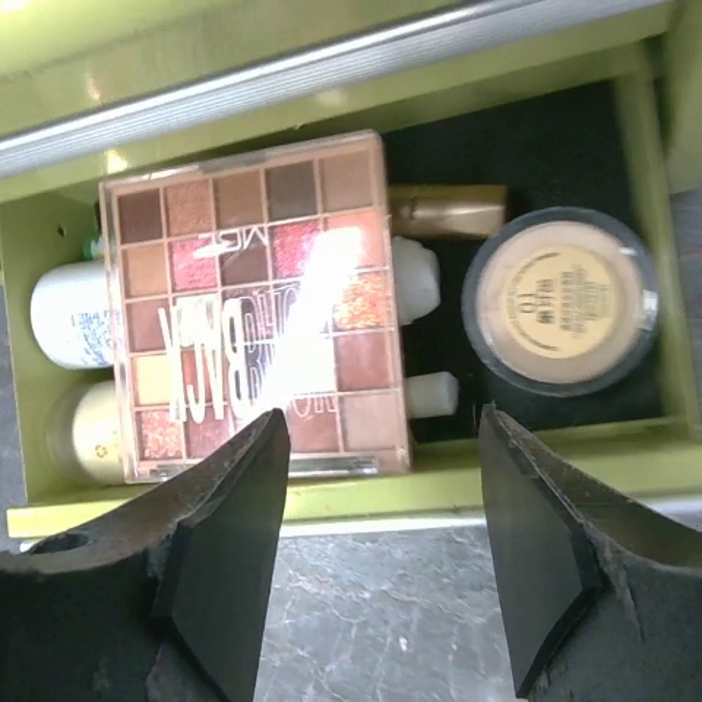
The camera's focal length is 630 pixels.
The round peach compact near <562, 296> stays put; if you carried the eyeshadow palette near <247, 262> there, would you move it right or left across the image?
1. right
2. left
Answer: 1.
To bring the drawer near <639, 446> to the eyeshadow palette near <247, 262>, should the robot move it toward the left or the right side of the image?
1. right
2. left
Answer: 2.
Would the gripper, opening to 3 cm, be too small for the round peach compact near <562, 296>?
1. Yes
2. No
Answer: 1.
The drawer near <639, 446> is the goal: which vertical direction on screen gets the round peach compact near <562, 296> there?
1. up
2. down
Answer: 2.
